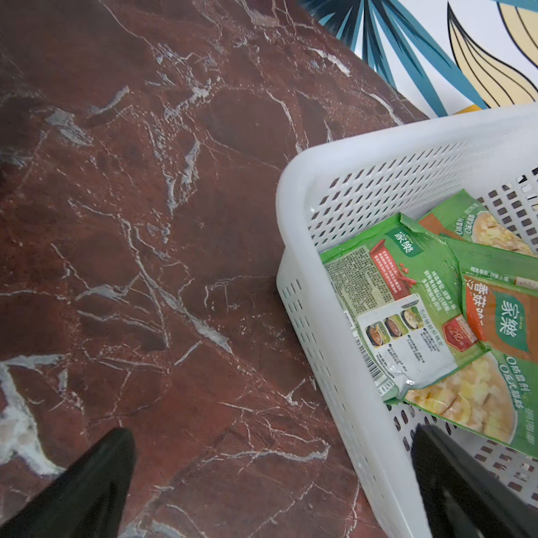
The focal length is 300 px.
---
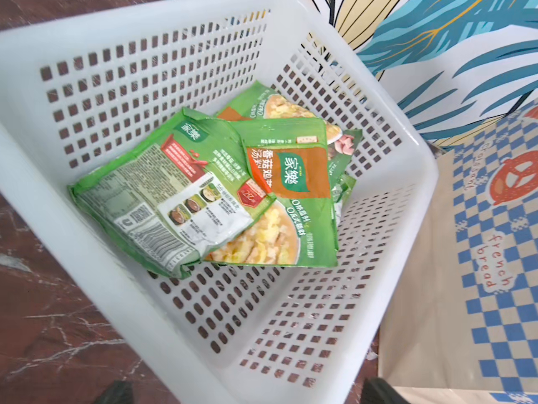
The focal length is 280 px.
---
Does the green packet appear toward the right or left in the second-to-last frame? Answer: Right
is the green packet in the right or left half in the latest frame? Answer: Left
